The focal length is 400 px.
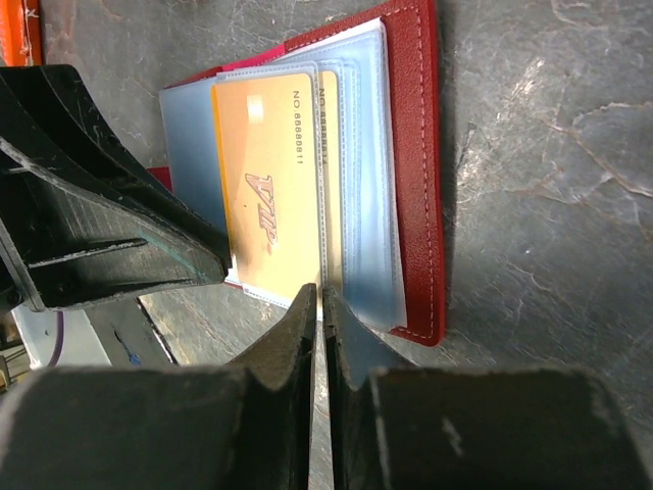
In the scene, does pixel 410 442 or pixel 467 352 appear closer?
pixel 410 442

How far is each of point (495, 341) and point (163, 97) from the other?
186 millimetres

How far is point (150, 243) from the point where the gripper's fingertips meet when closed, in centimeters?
7.7

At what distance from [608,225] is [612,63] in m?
0.04

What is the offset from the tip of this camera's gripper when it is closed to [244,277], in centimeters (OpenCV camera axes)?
(-3.4, -0.4, 2.8)

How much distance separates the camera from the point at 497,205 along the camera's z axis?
110 millimetres

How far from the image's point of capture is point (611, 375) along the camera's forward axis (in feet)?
0.33

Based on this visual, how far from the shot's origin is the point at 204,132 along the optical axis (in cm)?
18.0

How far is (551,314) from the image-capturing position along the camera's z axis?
0.11 metres

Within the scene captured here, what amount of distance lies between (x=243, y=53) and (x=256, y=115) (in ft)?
0.14

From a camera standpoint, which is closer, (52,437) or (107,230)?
(52,437)

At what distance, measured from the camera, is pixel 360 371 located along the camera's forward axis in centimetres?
7.3

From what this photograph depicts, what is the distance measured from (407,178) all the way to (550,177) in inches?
1.49

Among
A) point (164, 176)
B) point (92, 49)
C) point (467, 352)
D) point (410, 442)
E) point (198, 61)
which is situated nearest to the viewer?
point (410, 442)

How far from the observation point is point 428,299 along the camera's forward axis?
4.97 inches

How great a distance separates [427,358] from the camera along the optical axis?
13.7 cm

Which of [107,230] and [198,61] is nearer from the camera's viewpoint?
[107,230]

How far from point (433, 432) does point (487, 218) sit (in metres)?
0.09

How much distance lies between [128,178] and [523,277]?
0.544 ft

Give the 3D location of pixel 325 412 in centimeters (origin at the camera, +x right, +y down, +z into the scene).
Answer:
(0.1, 7.6, 18.1)

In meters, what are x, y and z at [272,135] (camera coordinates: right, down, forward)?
(-0.019, -0.041, 0.146)

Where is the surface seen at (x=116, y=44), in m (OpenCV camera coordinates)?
(-0.132, -0.128, 0.251)

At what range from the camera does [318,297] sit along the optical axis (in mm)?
144

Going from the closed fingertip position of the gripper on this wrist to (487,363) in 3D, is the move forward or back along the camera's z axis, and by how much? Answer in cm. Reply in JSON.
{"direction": "back", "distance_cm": 2.8}

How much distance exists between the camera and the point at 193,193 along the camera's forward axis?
0.20 m

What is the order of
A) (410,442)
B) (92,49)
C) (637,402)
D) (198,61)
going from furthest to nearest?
1. (92,49)
2. (198,61)
3. (637,402)
4. (410,442)

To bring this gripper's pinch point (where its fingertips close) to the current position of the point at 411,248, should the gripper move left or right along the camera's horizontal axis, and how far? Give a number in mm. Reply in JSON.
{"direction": "right", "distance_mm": 29}
